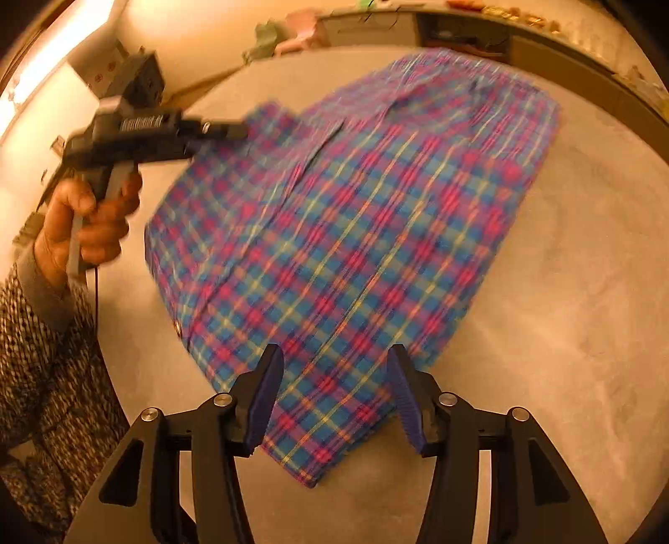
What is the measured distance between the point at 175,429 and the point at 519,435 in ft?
0.34

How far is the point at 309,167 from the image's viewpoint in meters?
0.18

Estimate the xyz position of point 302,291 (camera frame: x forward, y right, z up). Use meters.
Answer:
(0.157, -0.020, -0.006)

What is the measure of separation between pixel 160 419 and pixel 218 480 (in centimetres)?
3.4

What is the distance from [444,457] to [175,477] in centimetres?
7.6

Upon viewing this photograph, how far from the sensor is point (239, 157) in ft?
0.67

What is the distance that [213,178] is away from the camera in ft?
0.66

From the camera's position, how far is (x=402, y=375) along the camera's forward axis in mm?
92

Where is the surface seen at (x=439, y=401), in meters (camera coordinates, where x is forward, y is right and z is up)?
(0.072, 0.034, -0.038)

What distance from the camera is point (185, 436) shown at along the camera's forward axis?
5.8cm

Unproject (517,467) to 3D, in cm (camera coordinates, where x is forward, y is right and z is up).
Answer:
(4.0, 4.6, -4.7)

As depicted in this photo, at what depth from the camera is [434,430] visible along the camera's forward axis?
6.2 cm

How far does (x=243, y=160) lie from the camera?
204mm

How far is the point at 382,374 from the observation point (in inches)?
5.08

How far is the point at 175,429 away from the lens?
6.0 cm
